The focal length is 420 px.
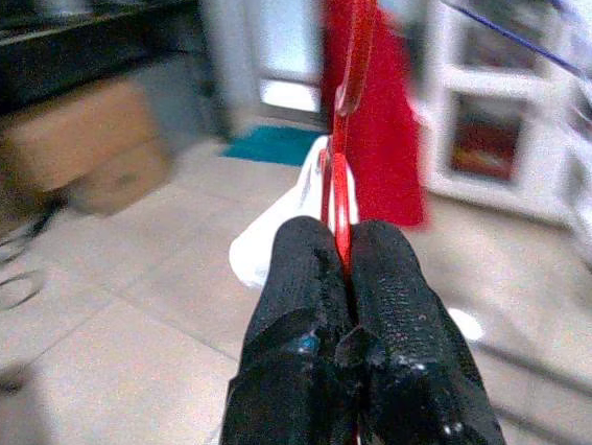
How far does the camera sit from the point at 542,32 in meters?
0.94

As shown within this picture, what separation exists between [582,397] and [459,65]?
83.5cm

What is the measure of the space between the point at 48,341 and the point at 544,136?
1.42m

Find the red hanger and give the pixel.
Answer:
[349,99]

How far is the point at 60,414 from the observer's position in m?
0.96

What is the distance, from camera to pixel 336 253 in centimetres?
7.9

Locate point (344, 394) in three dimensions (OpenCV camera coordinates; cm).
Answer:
(0.7, 2.5, 6.2)

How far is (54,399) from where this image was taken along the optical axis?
3.236 feet

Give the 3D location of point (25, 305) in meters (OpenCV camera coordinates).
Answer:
(-0.778, 0.238, 1.250)

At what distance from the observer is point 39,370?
1.05 m

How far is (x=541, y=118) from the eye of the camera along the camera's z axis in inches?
42.60

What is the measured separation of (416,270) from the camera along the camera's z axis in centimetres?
7.4

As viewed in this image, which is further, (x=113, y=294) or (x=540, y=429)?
(x=113, y=294)

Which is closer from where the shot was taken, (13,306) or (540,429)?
(540,429)

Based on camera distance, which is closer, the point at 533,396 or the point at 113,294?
the point at 533,396

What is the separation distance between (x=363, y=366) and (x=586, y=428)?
99.9 cm

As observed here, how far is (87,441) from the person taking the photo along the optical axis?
90.3 cm

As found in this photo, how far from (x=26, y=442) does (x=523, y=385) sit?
1.04 meters
